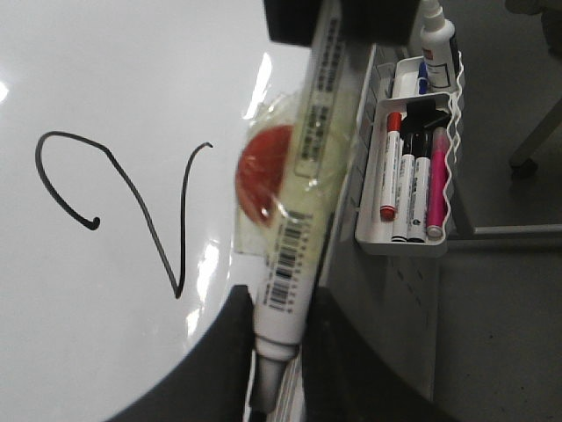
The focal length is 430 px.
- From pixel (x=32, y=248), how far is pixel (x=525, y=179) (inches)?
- Close to 46in.
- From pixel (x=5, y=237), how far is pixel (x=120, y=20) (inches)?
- Close to 7in.
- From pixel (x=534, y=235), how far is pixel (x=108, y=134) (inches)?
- Close to 41in.
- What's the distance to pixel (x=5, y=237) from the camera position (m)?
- It's roughly 0.22m from the lens.
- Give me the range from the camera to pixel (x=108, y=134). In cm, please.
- About 26cm.
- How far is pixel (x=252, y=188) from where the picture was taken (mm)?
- Maybe 110mm.
